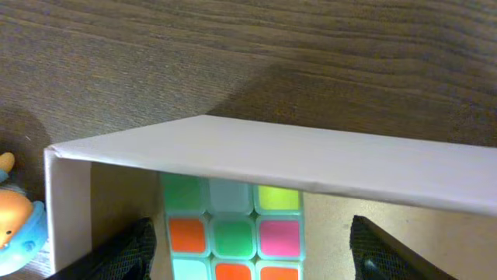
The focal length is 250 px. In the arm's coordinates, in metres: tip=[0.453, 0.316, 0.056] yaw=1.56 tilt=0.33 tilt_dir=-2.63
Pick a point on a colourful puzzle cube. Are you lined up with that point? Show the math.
Colourful puzzle cube: pixel (231, 230)
Spot straight below the gripper: (248, 223)
Gap right in the picture ≈ -0.007 m
Gap up in the picture ≈ -0.004 m
Picture right, in the arm's axes = (cos(yaw), sin(yaw)) = (cos(1.56), sin(1.56)) = (0.011, 1.000)
Picture up, in the arm's axes = (-sin(yaw), cos(yaw)) = (-1.000, 0.011)
Move = gap right · picture right + gap up · picture up = -0.007 · (0.011, 1.000) + (-0.004) · (-1.000, 0.011) = (0.004, -0.007) m
New position = tip + move = (0.453, 0.316) + (0.004, -0.007) = (0.457, 0.309) m
Distance to move = √(0.004² + (-0.007)²) = 0.008 m
Lined up (within 0.02 m)? 0.008 < 0.02, so yes
